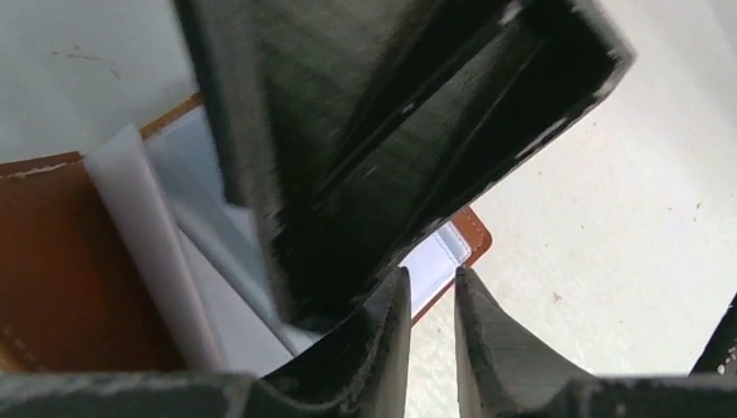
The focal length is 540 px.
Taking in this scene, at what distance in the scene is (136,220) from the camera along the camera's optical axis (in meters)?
0.136

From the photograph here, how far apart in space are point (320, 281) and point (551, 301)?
6.02 inches

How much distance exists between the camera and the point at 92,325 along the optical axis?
11.2cm

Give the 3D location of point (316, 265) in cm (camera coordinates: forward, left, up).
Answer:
(9.9, 0.9, -1.0)

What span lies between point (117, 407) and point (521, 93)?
74 millimetres

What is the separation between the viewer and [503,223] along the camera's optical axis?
0.220 m

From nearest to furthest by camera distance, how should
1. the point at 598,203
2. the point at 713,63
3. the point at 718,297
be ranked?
the point at 598,203
the point at 718,297
the point at 713,63

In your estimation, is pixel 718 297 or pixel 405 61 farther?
pixel 718 297

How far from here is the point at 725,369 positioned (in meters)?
0.262

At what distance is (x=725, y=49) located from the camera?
12.17 inches

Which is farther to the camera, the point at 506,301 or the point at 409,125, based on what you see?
the point at 506,301

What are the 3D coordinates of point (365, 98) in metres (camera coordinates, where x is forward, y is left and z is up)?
(0.085, 0.000, 0.017)

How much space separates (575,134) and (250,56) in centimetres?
20.5

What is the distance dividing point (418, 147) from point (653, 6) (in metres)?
0.266

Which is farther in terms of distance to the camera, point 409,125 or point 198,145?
point 198,145

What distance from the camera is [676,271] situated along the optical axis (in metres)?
0.261

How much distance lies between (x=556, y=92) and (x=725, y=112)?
286 mm

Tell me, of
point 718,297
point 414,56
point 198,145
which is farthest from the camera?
point 718,297

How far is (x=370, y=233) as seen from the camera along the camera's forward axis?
9.9 centimetres

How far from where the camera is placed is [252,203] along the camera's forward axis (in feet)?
0.284

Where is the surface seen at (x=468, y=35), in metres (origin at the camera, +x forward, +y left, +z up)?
(0.077, -0.015, 0.025)

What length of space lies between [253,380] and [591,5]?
67 mm

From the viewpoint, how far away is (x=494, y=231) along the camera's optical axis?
0.714 ft
